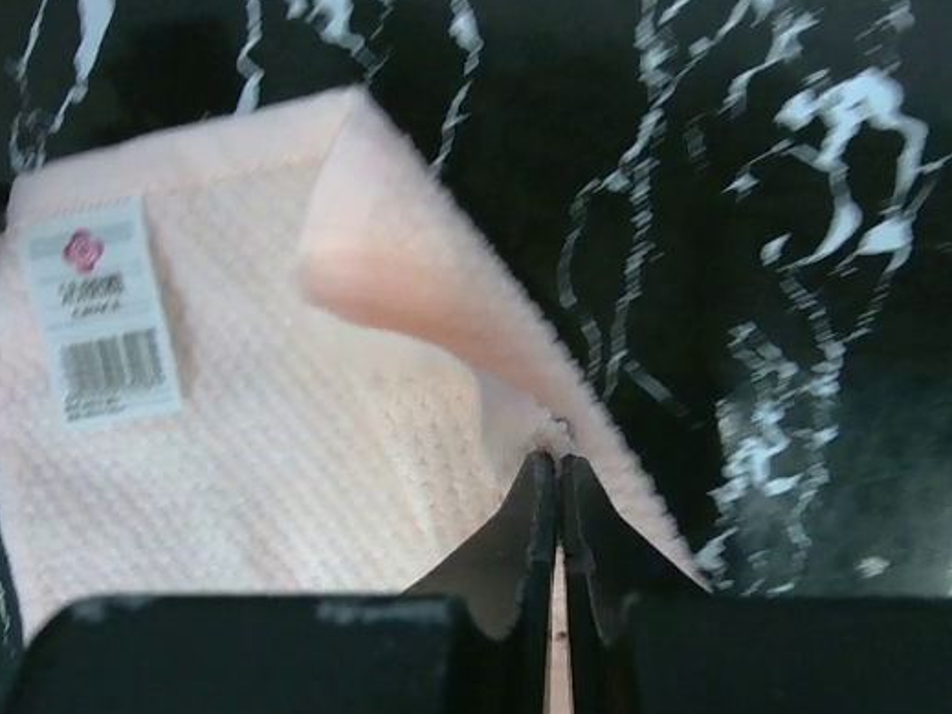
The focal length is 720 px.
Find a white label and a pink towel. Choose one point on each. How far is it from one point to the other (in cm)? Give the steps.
White label: pixel (88, 261), depth ≈ 17.2 cm
Pink towel: pixel (373, 377), depth ≈ 16.8 cm
Difference in the image plane ≈ 7.6 cm
Depth difference = 17.2 - 16.8 = 0.4 cm
Distance = √(difference in the image plane² + depth difference²) = √(7.6² + 0.4²) = 7.6 cm
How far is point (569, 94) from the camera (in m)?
0.162
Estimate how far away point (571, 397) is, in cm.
16.6
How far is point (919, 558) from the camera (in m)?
0.162
